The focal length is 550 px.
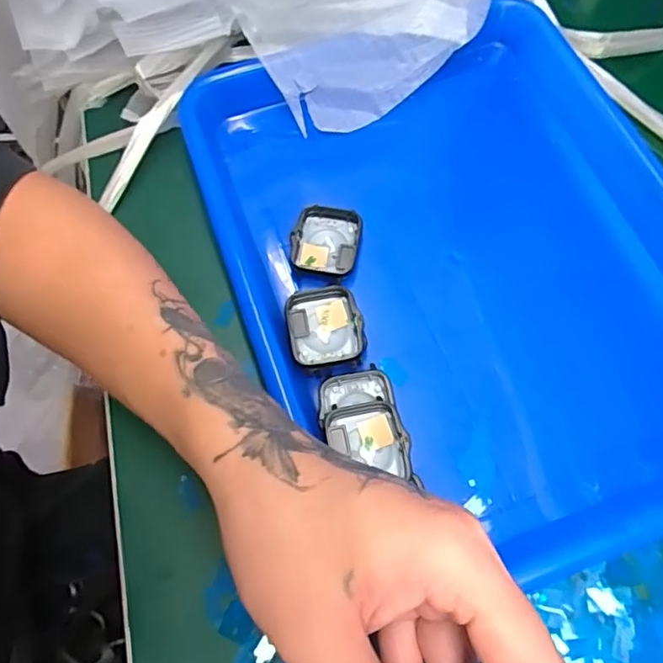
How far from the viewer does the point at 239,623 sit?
259 millimetres

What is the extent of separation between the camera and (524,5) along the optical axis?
362 mm

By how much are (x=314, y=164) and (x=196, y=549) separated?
0.29 meters

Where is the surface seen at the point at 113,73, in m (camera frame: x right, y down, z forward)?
(-0.142, -0.168, 0.358)

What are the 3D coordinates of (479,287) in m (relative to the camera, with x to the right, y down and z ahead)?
(0.088, -0.027, 0.333)

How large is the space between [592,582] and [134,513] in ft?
0.73

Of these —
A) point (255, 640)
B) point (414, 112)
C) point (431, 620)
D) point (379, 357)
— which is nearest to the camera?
point (431, 620)

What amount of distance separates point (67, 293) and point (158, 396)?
70 mm

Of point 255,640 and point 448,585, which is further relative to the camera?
point 255,640

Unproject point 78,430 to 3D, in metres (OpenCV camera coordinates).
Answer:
(-0.422, 0.165, 0.921)

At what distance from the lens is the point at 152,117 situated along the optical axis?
13.17 inches

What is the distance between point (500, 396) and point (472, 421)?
2.4 cm

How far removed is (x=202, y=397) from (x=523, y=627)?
0.414ft

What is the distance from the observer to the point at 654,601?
0.26 meters

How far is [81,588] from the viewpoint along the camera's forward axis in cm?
39.8

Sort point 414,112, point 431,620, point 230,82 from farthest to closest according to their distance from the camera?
point 414,112, point 230,82, point 431,620

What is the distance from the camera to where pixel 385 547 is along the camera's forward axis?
16.2cm

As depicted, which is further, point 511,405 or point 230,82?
point 230,82

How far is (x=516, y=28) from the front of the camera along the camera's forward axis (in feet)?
1.21

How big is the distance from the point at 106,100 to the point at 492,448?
1.091ft

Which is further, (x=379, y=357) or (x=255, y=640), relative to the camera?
(x=379, y=357)

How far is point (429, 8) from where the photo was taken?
0.34 m

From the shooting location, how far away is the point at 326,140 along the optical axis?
419mm
